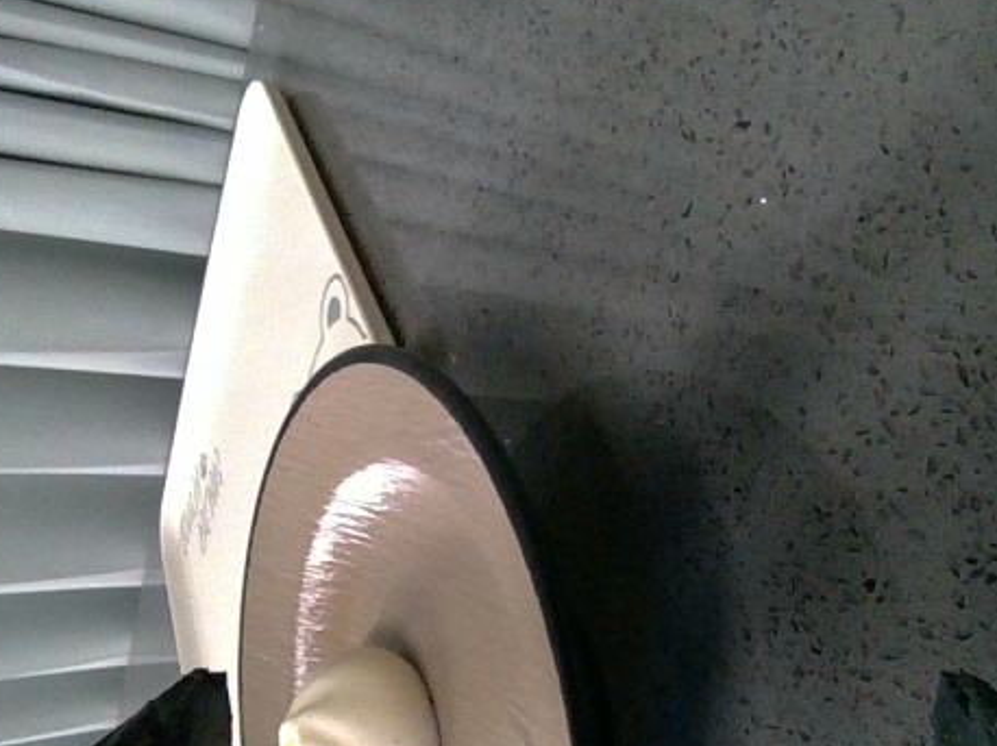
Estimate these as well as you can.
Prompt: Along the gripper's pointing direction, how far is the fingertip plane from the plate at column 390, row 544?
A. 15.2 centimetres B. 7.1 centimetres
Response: A

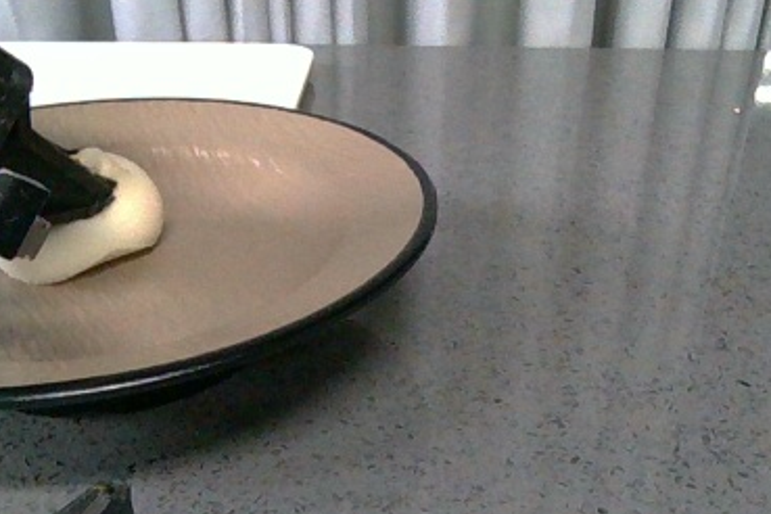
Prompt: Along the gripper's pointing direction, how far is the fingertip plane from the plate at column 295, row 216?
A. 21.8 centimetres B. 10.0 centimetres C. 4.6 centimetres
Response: A

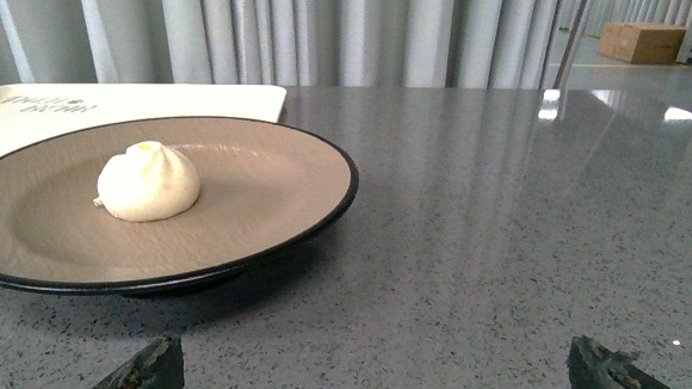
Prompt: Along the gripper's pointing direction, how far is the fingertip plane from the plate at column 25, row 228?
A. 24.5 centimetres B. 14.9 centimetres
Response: B

